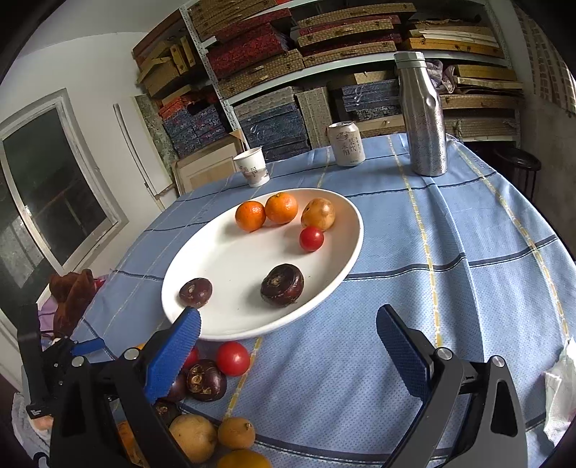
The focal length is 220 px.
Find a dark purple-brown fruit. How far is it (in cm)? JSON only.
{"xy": [283, 284], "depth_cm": 19.4}
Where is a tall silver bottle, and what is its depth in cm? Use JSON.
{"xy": [423, 115], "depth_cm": 25.1}
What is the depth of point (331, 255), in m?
0.234
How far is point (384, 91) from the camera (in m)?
0.924
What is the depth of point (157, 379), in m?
0.061
